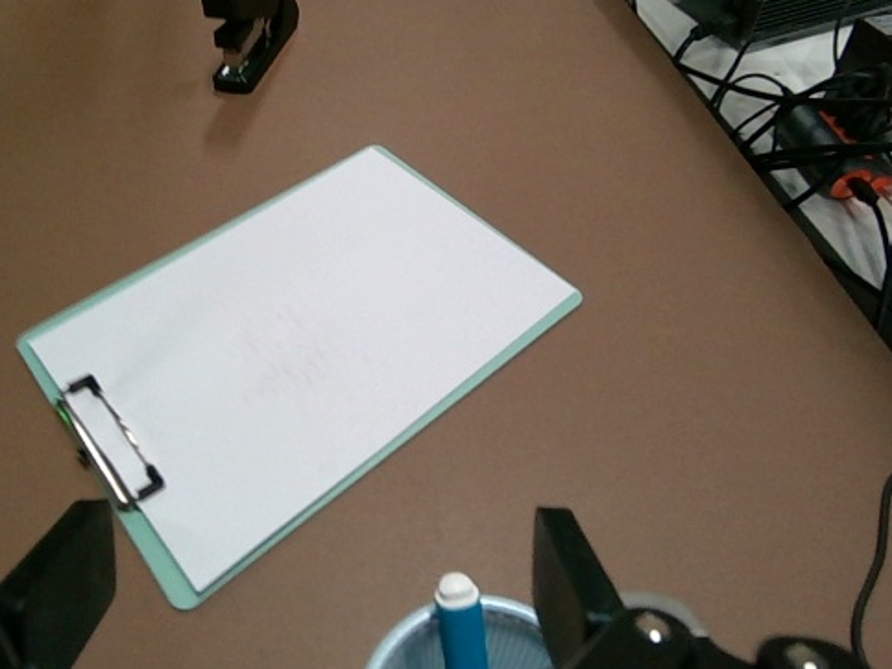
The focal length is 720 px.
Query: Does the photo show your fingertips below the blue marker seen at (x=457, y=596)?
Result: No
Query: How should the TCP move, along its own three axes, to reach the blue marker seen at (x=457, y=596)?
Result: Right: 38 millimetres, then down: 61 millimetres, then forward: 69 millimetres
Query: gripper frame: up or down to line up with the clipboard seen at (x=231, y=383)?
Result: Down
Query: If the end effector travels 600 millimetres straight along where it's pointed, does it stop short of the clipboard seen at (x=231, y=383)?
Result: No
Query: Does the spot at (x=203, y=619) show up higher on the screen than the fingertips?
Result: No
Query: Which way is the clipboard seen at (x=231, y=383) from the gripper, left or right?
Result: Left
